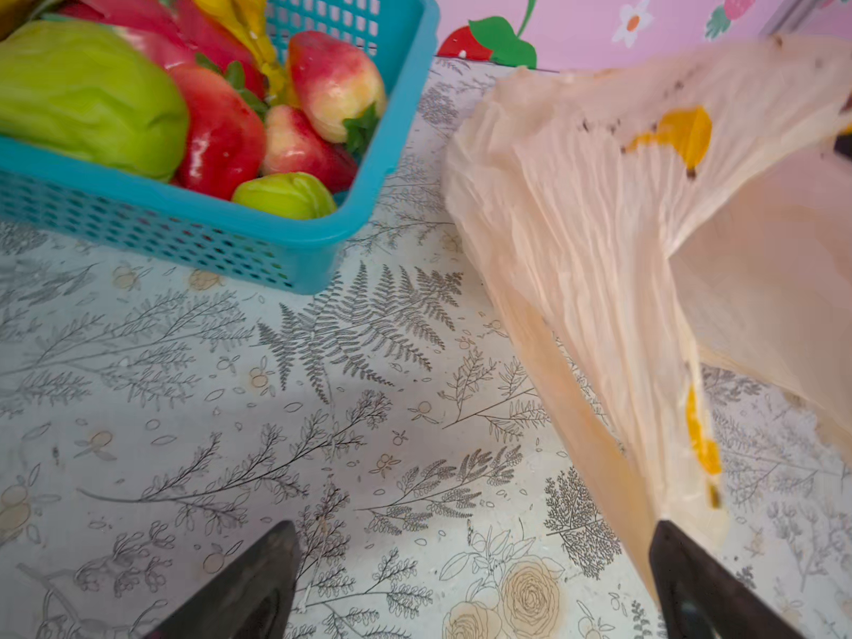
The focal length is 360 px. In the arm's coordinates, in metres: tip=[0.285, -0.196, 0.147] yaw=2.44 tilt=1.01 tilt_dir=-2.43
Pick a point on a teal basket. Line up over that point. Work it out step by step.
Teal basket: at (177, 211)
Where the gripper would land: (415, 551)
Gap right in the image ~ -0.121 m
Gap up in the image ~ 0.115 m
Image right, in the arm's axes = (cos(yaw), sin(yaw)) = (cos(2.44), sin(2.44)) = (-0.764, 0.645)
Image up, in the arm's axes = (-sin(yaw), cos(yaw)) = (-0.645, -0.764)
Move = gap right * image right + gap up * image up = -0.121 * (-0.764, 0.645) + 0.115 * (-0.645, -0.764) = (0.018, -0.166) m
New position = tip + move = (0.285, -0.196) + (0.018, -0.166) = (0.303, -0.362) m
Length of the move = sqrt(0.018**2 + (-0.166)**2) = 0.167 m
Already lined up (within 0.02 m)? 0.167 >= 0.02, so no
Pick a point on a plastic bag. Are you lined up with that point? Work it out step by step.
Plastic bag: at (596, 165)
Where the gripper would land: (415, 551)
Gap right in the image ~ 0.060 m
Gap up in the image ~ 0.153 m
Image right, in the arm's axes = (cos(yaw), sin(yaw)) = (cos(2.44), sin(2.44)) = (-0.764, 0.645)
Image up, in the arm's axes = (-sin(yaw), cos(yaw)) = (-0.645, -0.764)
Move = gap right * image right + gap up * image up = 0.060 * (-0.764, 0.645) + 0.153 * (-0.645, -0.764) = (-0.145, -0.078) m
New position = tip + move = (0.285, -0.196) + (-0.145, -0.078) = (0.140, -0.274) m
Length of the move = sqrt((-0.145)**2 + (-0.078)**2) = 0.165 m
Lined up (within 0.02 m)? 0.165 >= 0.02, so no
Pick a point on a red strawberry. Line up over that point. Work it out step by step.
Red strawberry: at (297, 152)
Where the gripper would land: (415, 551)
Gap right in the image ~ -0.108 m
Gap up in the image ~ 0.230 m
Image right, in the arm's axes = (cos(yaw), sin(yaw)) = (cos(2.44), sin(2.44)) = (-0.764, 0.645)
Image up, in the arm's axes = (-sin(yaw), cos(yaw)) = (-0.645, -0.764)
Move = gap right * image right + gap up * image up = -0.108 * (-0.764, 0.645) + 0.230 * (-0.645, -0.764) = (-0.066, -0.245) m
New position = tip + move = (0.285, -0.196) + (-0.066, -0.245) = (0.219, -0.441) m
Length of the move = sqrt((-0.066)**2 + (-0.245)**2) = 0.254 m
Already lined up (within 0.02 m)? 0.254 >= 0.02, so no
